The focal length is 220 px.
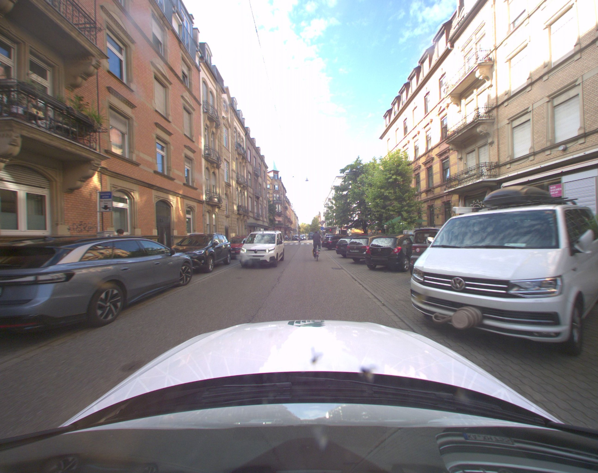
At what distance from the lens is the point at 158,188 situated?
11995mm

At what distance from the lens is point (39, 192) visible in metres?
6.82

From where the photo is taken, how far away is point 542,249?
2908 millimetres

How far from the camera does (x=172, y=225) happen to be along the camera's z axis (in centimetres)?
1349

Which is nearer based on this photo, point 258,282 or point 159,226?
point 258,282

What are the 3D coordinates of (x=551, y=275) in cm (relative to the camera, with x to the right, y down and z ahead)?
(296, 47, 267)

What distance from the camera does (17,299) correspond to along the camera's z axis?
3.03 meters

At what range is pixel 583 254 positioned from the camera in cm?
342

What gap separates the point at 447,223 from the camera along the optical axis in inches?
177

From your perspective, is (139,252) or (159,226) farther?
(159,226)

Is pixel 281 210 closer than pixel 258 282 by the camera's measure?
No

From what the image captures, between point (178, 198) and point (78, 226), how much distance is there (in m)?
6.63

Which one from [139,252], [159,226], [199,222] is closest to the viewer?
[139,252]

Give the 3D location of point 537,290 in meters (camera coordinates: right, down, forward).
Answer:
(3.27, 0.76, 3.12)

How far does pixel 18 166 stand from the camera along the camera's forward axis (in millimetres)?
6329

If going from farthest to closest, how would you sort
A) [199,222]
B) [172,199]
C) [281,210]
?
[281,210] > [199,222] > [172,199]

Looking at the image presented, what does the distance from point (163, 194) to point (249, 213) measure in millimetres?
18231

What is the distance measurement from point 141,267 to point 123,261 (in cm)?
48

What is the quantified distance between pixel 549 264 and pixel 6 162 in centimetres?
1090

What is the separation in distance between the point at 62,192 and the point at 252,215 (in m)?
25.7

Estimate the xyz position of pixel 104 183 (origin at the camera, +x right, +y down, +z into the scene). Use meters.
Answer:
(-7.86, -2.02, 8.87)

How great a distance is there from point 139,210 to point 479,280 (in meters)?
13.0

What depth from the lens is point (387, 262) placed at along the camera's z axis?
8.72 meters
